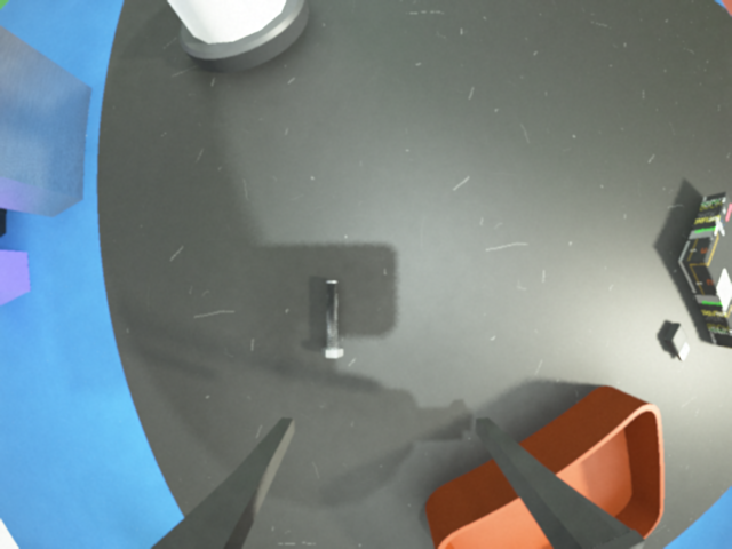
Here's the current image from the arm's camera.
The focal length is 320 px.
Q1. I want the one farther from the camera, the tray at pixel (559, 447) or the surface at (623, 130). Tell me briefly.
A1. Probably the surface at (623, 130).

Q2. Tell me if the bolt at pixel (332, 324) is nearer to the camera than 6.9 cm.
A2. no

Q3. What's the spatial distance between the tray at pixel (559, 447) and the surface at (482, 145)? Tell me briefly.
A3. They're about 17.6 cm apart.

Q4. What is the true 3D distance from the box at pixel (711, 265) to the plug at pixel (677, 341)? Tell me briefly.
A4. It comes to 6.2 cm.

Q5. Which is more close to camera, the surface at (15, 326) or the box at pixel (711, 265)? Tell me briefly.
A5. The box at pixel (711, 265) sits closer.

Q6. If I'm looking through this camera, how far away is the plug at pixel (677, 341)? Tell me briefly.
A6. Maybe 15.5 cm.

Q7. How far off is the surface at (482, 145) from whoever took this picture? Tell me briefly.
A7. Approximately 16.6 cm.

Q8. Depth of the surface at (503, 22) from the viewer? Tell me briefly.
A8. Around 16.7 cm.

